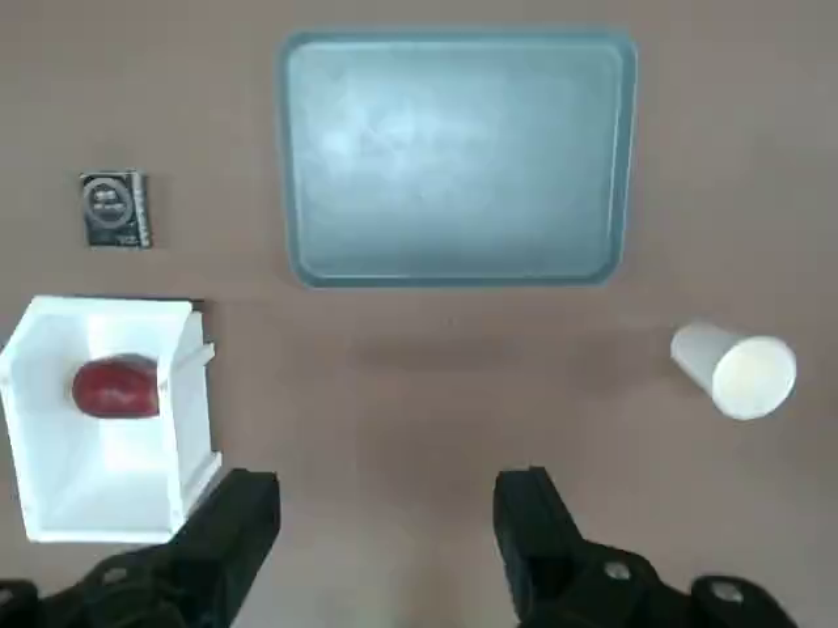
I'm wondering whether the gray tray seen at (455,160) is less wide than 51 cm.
Yes
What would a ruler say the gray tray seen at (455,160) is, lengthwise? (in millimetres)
353 mm
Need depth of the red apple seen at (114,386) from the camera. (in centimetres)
50.5 cm
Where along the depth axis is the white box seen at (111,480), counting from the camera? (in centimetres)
57.5 cm
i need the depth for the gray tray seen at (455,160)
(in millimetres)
517 mm
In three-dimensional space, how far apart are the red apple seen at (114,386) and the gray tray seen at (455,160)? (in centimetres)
41.3 cm
